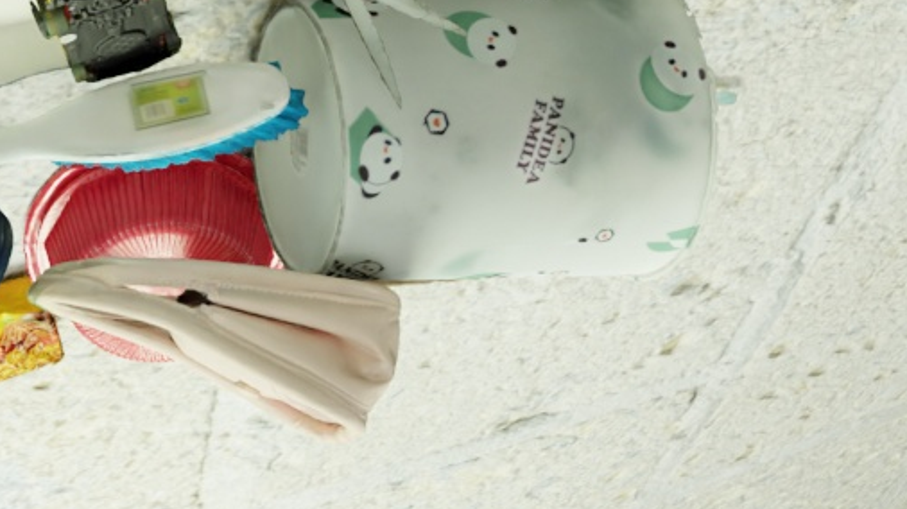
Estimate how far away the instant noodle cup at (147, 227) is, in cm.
116.1
